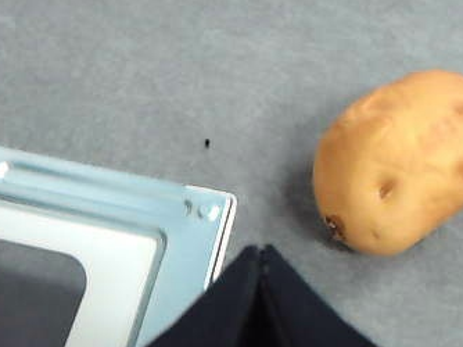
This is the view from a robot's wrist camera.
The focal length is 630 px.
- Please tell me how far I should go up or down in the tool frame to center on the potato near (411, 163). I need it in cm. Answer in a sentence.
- In the gripper's own frame, the vertical correction needed to align with the potato near (411, 163) is 2.2 centimetres down.
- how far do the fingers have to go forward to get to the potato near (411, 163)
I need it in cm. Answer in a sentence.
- To be level with the potato near (411, 163), the gripper must still advance 11.7 centimetres.
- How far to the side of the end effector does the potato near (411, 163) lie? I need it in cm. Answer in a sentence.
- In the left-right direction, the potato near (411, 163) is displaced from the claw by 5.7 centimetres to the right.
